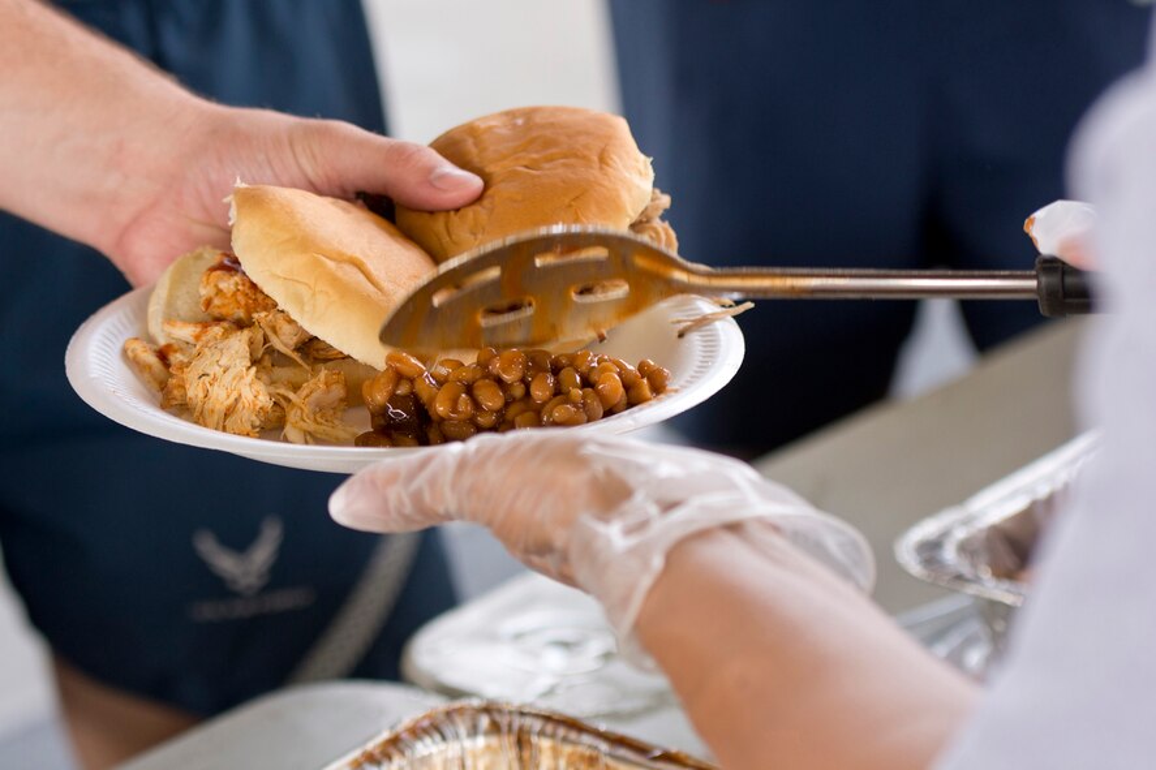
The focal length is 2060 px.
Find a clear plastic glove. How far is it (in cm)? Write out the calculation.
Pixel: (592, 508)
Edge pixels: (342, 485), (866, 543)
Size in pixels = √((866 - 342)² + (543 - 485)²) = 527 px
Physical size ≈ 17.8 cm
Distance from the camera = focal length · physical size / size in pixels = 2060 · 17.8 / 527 = 69.6 cm
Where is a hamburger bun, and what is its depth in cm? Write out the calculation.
Pixel: (537, 177)
Edge pixels: (399, 211), (639, 151)
Size in pixels = √((639 - 399)² + (211 - 151)²) = 247 px
Physical size ≈ 10.8 cm
Distance from the camera = focal length · physical size / size in pixels = 2060 · 10.8 / 247 = 90.1 cm
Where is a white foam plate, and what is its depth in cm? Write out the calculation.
Pixel: (628, 340)
Edge pixels: (81, 398), (738, 366)
Size in pixels = √((738 - 81)² + (398 - 366)²) = 658 px
Physical size ≈ 27.3 cm
Distance from the camera = focal length · physical size / size in pixels = 2060 · 27.3 / 658 = 85.5 cm
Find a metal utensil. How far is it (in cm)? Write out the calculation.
Pixel: (647, 272)
Edge pixels: (396, 309), (1084, 278)
Size in pixels = √((1084 - 396)² + (309 - 278)²) = 689 px
Physical size ≈ 25.7 cm
Distance from the camera = focal length · physical size / size in pixels = 2060 · 25.7 / 689 = 76.8 cm
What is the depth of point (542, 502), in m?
0.699
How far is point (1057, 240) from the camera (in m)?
0.781
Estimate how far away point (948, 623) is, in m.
1.079
